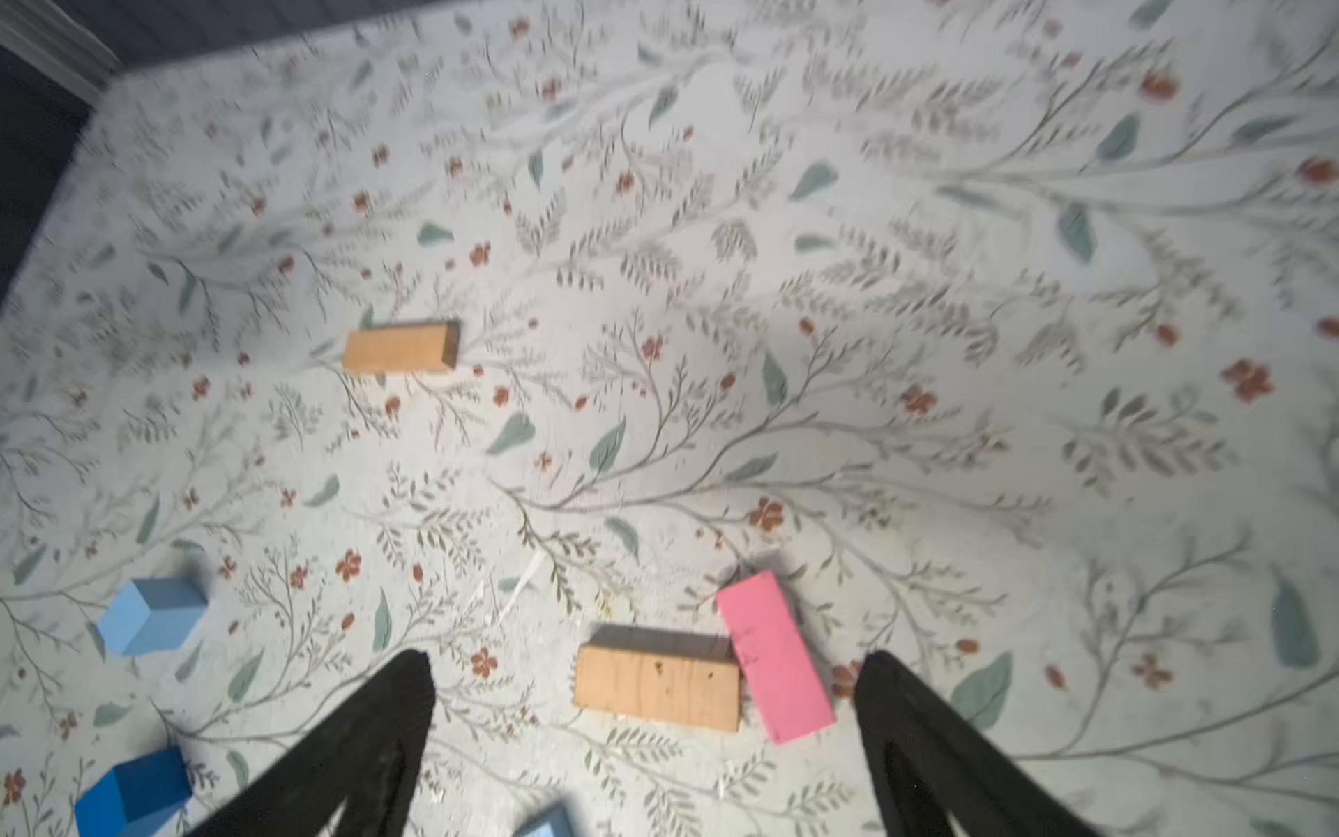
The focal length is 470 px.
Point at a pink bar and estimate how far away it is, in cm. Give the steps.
Pixel: (788, 690)
Edges: (743, 671), (804, 645)
Size in pixels = sqrt((804 - 743)**2 + (671 - 645)**2) = 66 px
Physical size ~ 2.8 cm
Depth = focal length * physical size / size in pixels = 470 * 2.8 / 66 = 19.9 cm
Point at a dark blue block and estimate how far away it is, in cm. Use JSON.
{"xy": [137, 797], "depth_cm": 24.7}
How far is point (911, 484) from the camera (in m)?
0.221
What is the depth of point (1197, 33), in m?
0.246
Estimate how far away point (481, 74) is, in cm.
37.1
